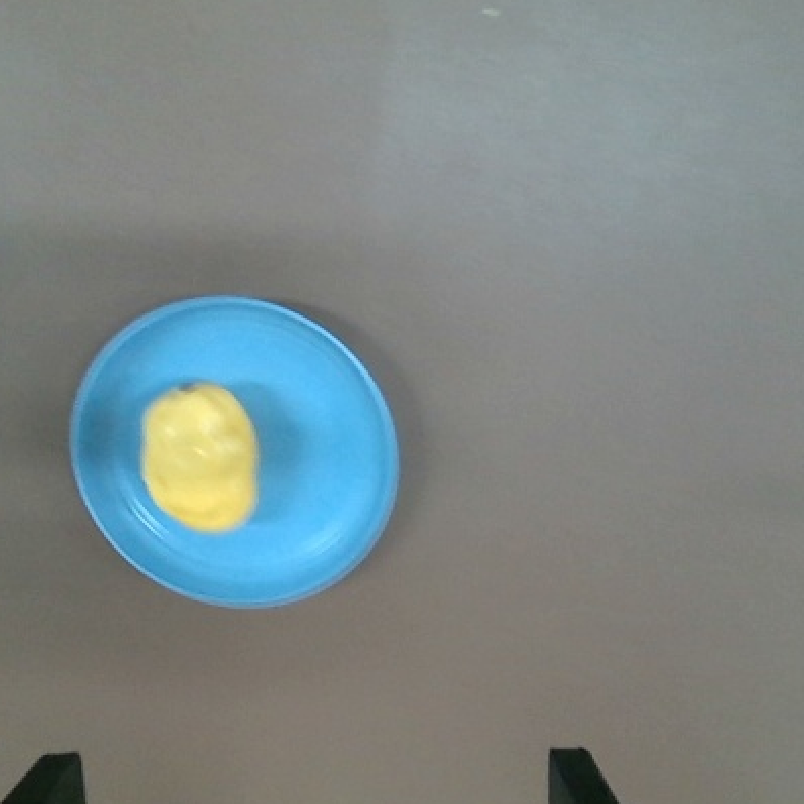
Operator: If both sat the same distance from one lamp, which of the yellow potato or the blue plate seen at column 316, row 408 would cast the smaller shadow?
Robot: The yellow potato
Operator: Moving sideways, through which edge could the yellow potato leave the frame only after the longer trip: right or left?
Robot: Right
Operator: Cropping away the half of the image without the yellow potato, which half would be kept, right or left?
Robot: Left
